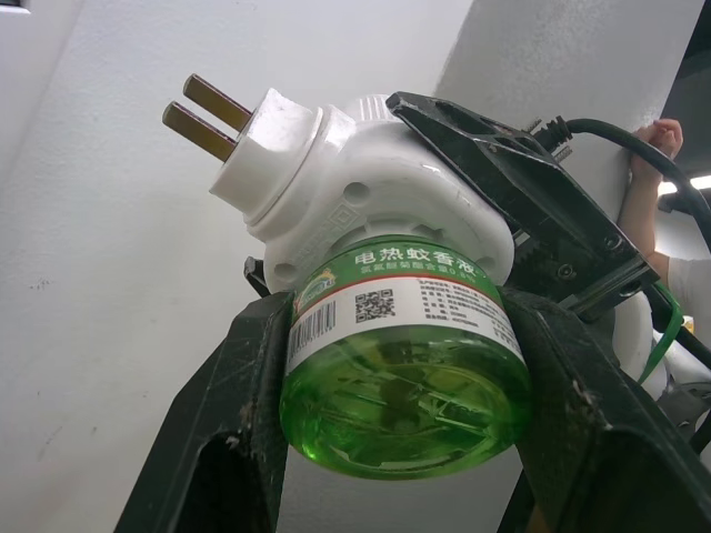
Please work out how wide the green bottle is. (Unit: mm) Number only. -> 39
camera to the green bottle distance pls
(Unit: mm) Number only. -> 64
